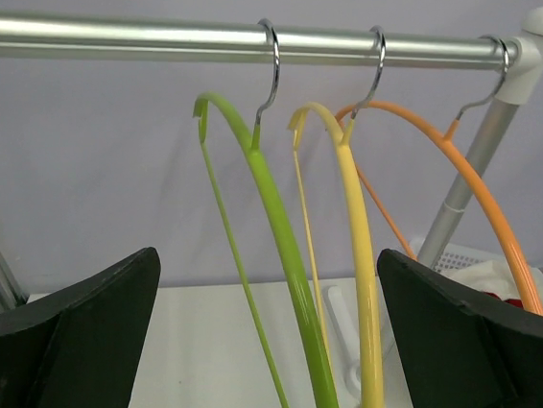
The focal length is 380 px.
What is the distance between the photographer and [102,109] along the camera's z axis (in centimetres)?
47.6

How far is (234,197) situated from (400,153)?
27.7cm

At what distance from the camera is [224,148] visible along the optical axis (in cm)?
54.1

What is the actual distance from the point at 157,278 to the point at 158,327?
1.834 ft

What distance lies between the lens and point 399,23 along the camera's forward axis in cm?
46.6

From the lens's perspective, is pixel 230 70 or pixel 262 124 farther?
pixel 262 124

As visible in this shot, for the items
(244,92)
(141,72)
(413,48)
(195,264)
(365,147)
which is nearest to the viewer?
(413,48)

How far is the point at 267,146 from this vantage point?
1.809 feet

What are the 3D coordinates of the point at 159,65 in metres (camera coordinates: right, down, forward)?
(-0.134, -0.166, 0.452)

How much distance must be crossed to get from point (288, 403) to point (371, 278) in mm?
473

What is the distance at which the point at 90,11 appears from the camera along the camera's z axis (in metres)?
0.404

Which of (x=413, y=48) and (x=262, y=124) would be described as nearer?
(x=413, y=48)

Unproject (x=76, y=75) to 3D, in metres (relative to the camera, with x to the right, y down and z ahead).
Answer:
(-0.231, -0.152, 0.444)

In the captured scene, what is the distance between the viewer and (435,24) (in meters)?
0.473

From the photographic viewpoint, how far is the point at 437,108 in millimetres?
556

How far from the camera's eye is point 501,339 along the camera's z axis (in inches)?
2.78

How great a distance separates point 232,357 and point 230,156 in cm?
33.6

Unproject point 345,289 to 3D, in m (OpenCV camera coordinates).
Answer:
(0.153, 0.176, 0.766)

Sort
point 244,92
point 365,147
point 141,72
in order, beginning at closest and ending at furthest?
point 141,72 → point 244,92 → point 365,147

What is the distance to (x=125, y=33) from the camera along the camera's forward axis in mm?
182

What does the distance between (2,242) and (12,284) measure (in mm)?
99

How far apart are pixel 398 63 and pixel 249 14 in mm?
256
